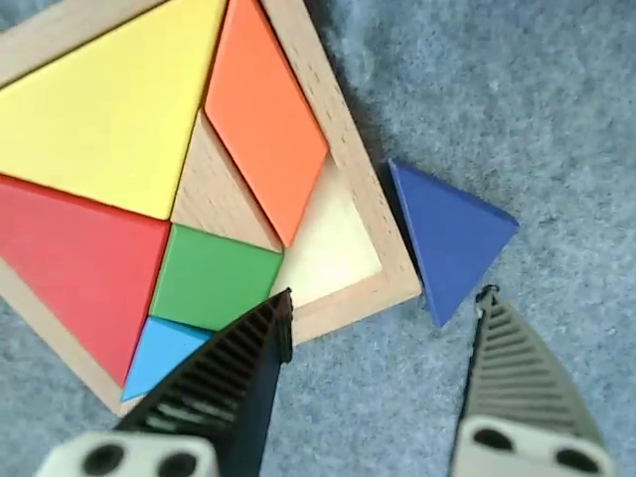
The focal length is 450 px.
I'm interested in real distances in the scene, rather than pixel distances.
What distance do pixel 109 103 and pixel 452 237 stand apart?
107mm

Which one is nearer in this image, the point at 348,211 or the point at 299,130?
the point at 299,130

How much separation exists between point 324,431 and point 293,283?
2.98 inches

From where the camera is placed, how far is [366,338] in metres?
0.17

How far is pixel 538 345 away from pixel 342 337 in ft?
0.27

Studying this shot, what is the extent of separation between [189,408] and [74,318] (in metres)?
0.08

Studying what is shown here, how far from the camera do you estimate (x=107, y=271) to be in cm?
13.9

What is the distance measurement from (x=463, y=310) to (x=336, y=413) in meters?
0.07

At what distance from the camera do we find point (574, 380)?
0.19 metres

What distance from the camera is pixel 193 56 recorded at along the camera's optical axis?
11.3 cm

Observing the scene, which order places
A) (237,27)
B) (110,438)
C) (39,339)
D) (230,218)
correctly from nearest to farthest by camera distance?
(110,438) < (237,27) < (230,218) < (39,339)

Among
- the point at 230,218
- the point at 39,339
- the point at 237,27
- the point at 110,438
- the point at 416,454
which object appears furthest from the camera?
the point at 416,454

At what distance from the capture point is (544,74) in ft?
0.43

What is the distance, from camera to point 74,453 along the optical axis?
70mm

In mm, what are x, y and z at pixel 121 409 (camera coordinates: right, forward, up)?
(-72, 165, -63)

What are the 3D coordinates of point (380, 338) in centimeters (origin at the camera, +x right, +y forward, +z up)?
(2.4, 17.0, -3.8)

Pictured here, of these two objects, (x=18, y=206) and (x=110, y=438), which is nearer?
(x=110, y=438)

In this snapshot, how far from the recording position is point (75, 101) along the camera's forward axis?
11.6 cm

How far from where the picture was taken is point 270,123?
122 mm

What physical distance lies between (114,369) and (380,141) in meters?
0.12

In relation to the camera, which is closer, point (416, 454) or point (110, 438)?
point (110, 438)

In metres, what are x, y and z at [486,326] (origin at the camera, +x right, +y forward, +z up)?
(0.039, 0.104, -0.020)

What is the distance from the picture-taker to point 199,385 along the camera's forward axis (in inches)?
3.57
